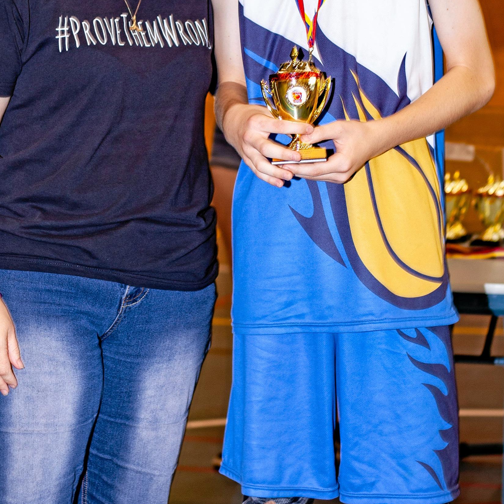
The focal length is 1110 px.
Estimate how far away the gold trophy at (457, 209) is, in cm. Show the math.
Edges: (457, 170), (459, 238)
Physical size ≈ 20.8 cm
Size in the image = √((459 − 457)² + (238 − 170)²) = 68 px
Distance from the camera = focal length × physical size ÷ size in the image = 1110 × 20.8 ÷ 68 = 339.5 cm
